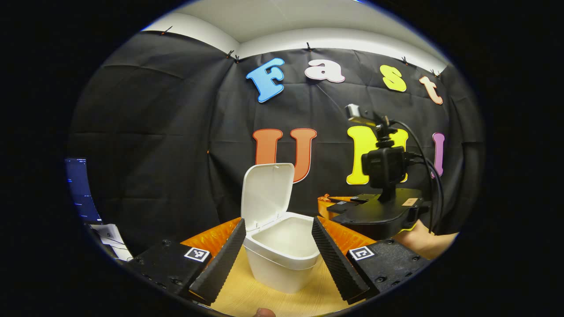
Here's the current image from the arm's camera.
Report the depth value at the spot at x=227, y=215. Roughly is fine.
704 mm
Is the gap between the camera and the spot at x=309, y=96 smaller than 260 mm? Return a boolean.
False
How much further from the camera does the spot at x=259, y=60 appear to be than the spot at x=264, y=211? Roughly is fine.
386 mm
